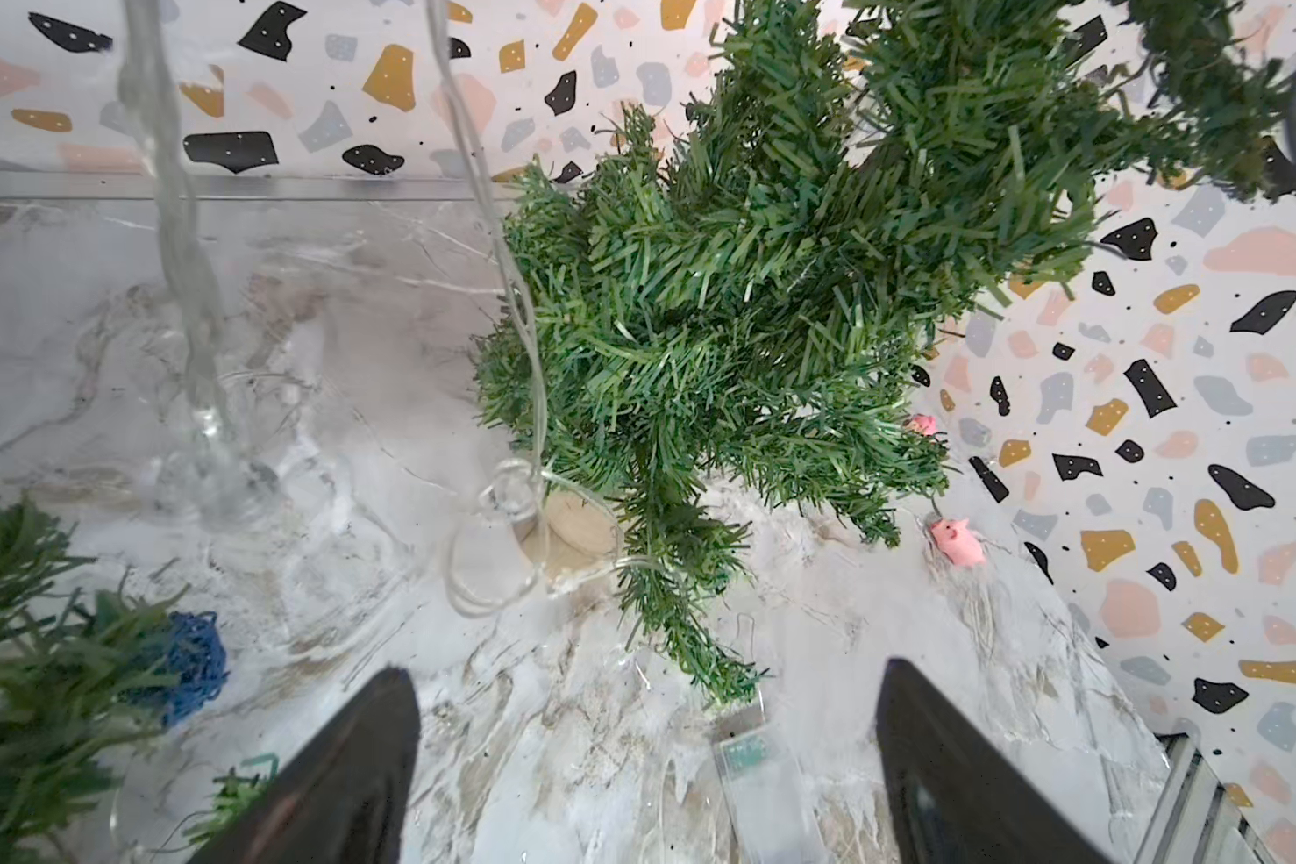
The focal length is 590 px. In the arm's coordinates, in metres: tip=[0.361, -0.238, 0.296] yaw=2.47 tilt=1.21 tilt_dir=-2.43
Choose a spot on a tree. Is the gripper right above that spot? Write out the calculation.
Tree: at (729, 286)
Spot straight below the gripper: (395, 824)
Offset right in the picture: about 0.048 m
Offset up in the picture: about 0.139 m
Picture right, in the arm's axes = (cos(yaw), sin(yaw)) = (cos(2.47), sin(2.47)) = (-0.783, 0.622)
Picture up, in the arm's axes = (-sin(yaw), cos(yaw)) = (-0.622, -0.783)
Move = offset right * picture right + offset up * picture up = 0.048 * (-0.783, 0.622) + 0.139 * (-0.622, -0.783) = (-0.124, -0.079) m
New position = tip + move = (0.361, -0.238) + (-0.124, -0.079) = (0.237, -0.317) m
Distance to move = sqrt((-0.124)^2 + (-0.079)^2) = 0.147 m
Lined up (within 0.02 m)? 0.147 >= 0.02, so no
